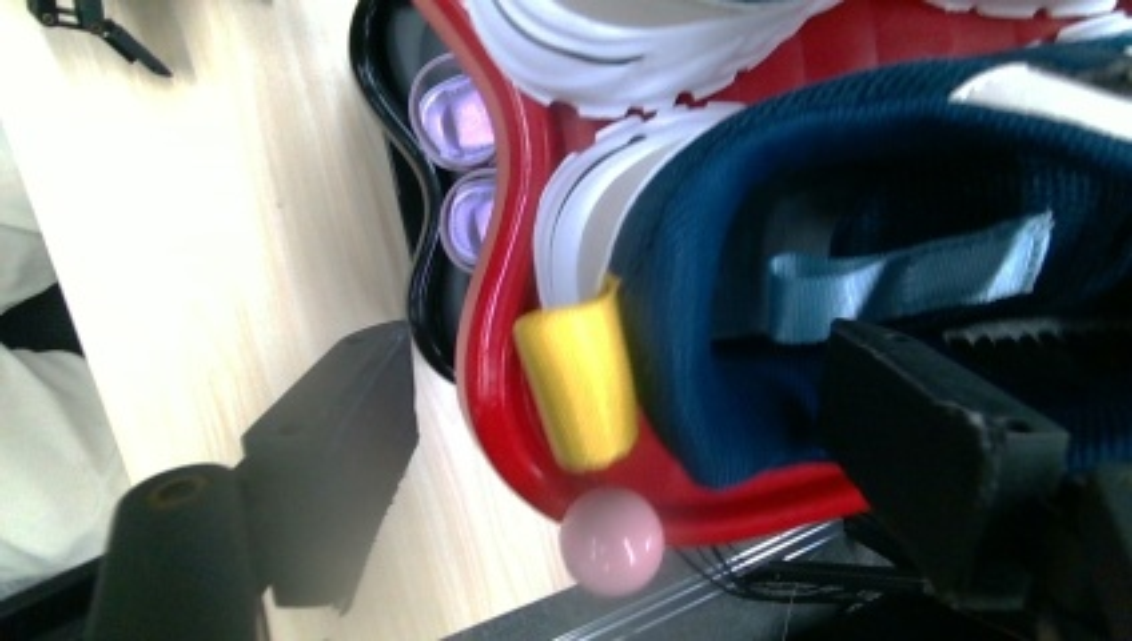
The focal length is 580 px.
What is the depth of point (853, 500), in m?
0.188
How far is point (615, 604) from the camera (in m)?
1.278
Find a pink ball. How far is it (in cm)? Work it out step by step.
Pixel: (610, 535)
Edge pixels: (612, 490), (612, 594)
Span in the image = 594 - 490 = 104 px
Actual span ≈ 2.9 cm
Distance from the camera = focal length · actual span / span in the image = 580 · 2.9 / 104 = 16.2 cm
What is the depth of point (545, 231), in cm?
16.9
